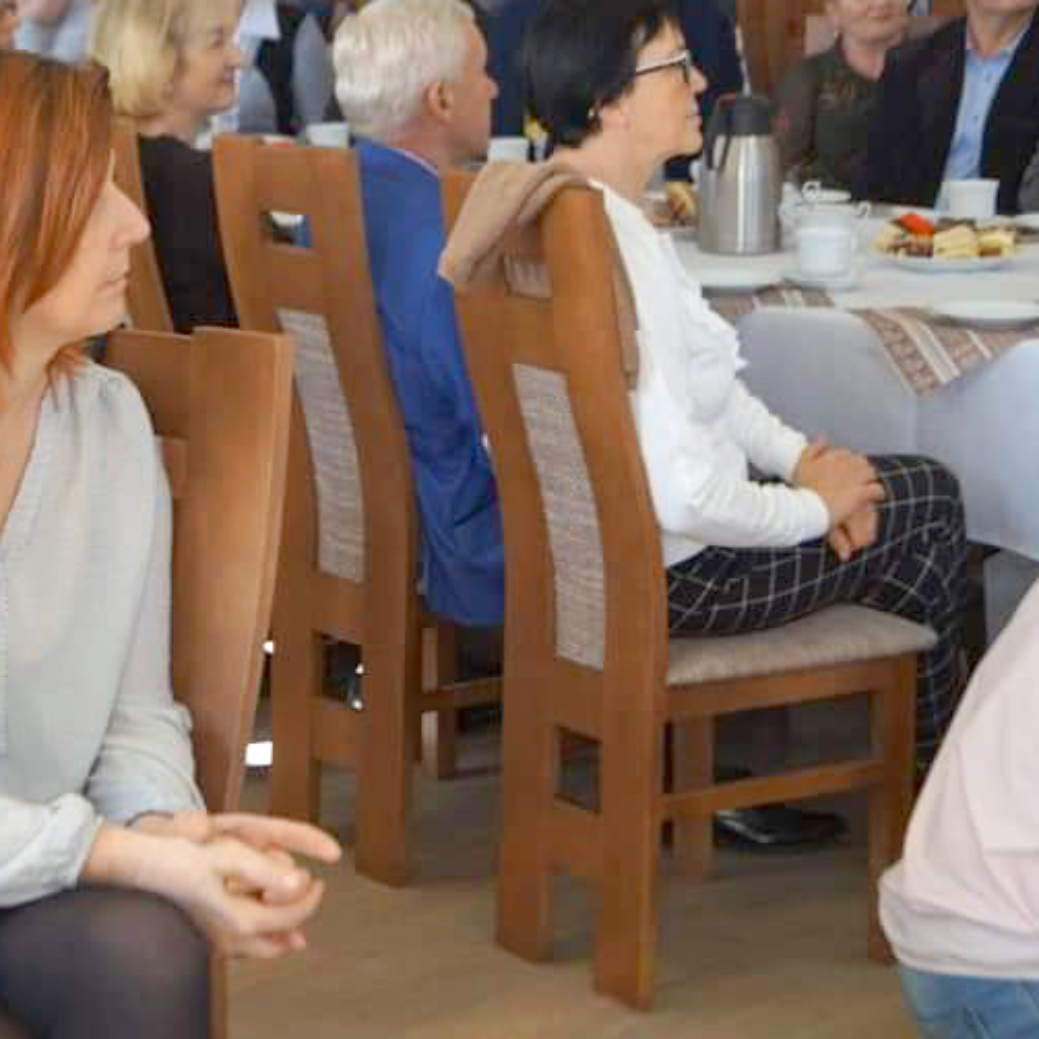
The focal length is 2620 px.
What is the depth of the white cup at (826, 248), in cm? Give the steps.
Endpoints: (794, 251), (858, 251)
Real size ≈ 8.5 cm
Size in pixels = 858 - 794 = 64 px
Distance = focal length · real size / size in pixels = 2620 · 8.5 / 64 = 348.0 cm
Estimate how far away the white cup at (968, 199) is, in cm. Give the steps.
Endpoints: (938, 200), (997, 199)
Real size ≈ 9.6 cm
Size in pixels = √((997 - 938)² + (200 - 199)²) = 59 px
Distance = focal length · real size / size in pixels = 2620 · 9.6 / 59 = 426.3 cm
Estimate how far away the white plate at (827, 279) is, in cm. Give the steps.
Endpoints: (785, 280), (860, 280)
Real size ≈ 10.0 cm
Size in pixels = 860 - 785 = 75 px
Distance = focal length · real size / size in pixels = 2620 · 10.0 / 75 = 349.3 cm
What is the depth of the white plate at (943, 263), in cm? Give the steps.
Endpoints: (887, 260), (1011, 263)
Real size ≈ 17.4 cm
Size in pixels = √((1011 - 887)² + (263 - 260)²) = 124 px
Distance = focal length · real size / size in pixels = 2620 · 17.4 / 124 = 367.6 cm
